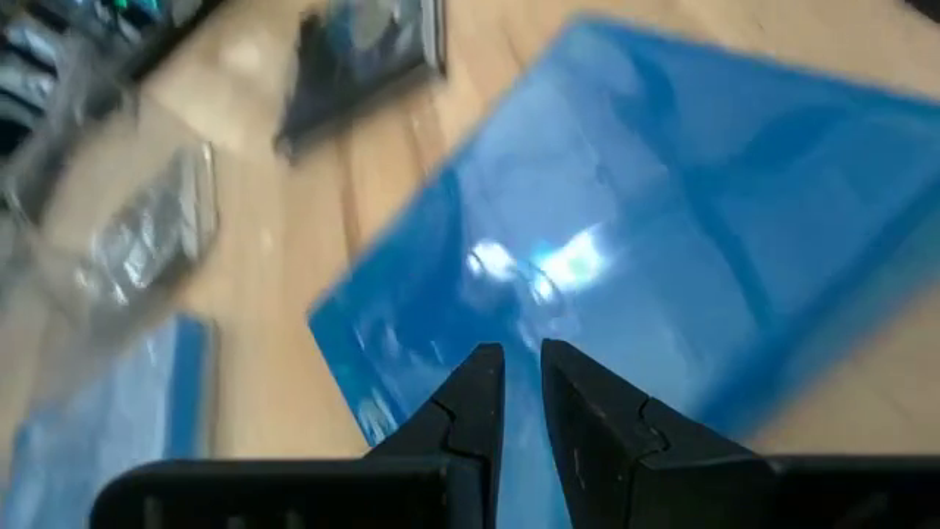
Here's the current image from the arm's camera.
How far off is the loose blue case located at (663, 234) from whoever took this picture? [cm]
roughly 13.6 cm
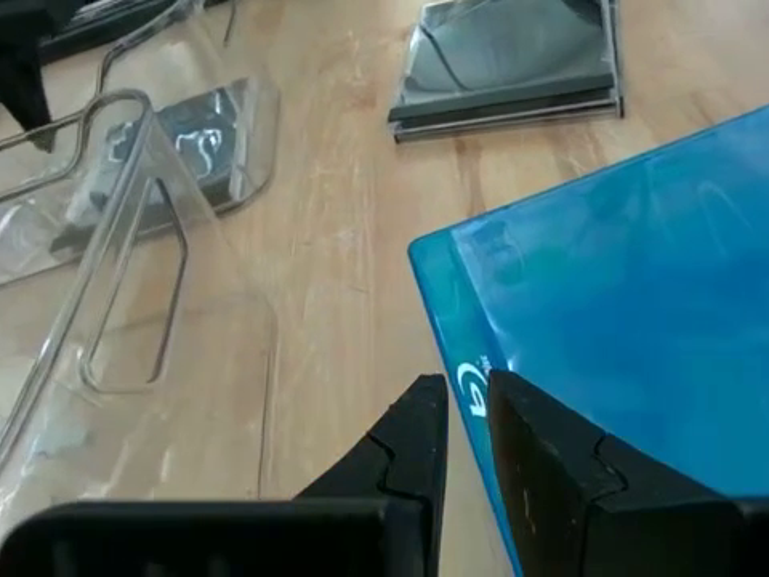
How far off is the top blue case located at (457, 361) from whoever took this picture? [cm]
roughly 15.4 cm
